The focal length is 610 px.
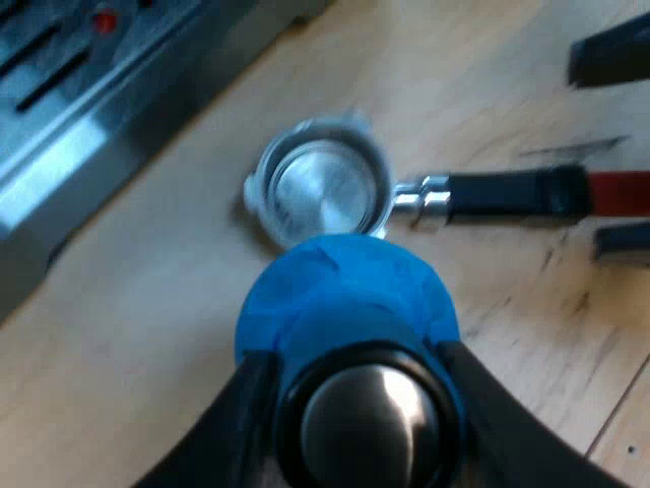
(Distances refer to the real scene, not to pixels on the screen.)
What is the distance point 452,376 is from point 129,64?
0.199 meters

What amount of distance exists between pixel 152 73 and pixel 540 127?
205 millimetres

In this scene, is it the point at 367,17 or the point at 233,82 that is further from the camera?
the point at 367,17

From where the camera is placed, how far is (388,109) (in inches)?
12.65

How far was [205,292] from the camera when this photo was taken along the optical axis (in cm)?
28.2

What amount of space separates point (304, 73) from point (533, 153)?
129 millimetres

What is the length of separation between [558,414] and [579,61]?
0.166m

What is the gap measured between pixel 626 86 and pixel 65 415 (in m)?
0.335

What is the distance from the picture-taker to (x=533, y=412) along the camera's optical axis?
29.7 cm

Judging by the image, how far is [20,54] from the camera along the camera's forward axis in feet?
0.767

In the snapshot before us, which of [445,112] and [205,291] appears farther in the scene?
[445,112]

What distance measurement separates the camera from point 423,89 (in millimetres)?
328

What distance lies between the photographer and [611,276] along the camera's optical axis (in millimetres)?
321

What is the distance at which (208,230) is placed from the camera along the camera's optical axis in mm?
289

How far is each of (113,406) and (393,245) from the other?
0.586ft

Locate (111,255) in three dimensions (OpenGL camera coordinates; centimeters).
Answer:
(-10.0, 0.2, -27.8)

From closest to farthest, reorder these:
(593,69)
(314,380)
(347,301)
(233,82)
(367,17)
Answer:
(314,380)
(347,301)
(593,69)
(233,82)
(367,17)

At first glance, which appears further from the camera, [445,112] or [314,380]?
[445,112]

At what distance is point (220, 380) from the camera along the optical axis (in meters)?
0.274

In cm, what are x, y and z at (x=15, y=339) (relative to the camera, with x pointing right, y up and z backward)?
(-13.4, -3.4, -26.3)

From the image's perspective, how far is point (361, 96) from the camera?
32.0cm

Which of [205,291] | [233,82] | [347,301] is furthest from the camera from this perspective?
[233,82]

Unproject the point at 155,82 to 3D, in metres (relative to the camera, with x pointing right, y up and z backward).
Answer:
(-0.070, 0.070, -0.245)
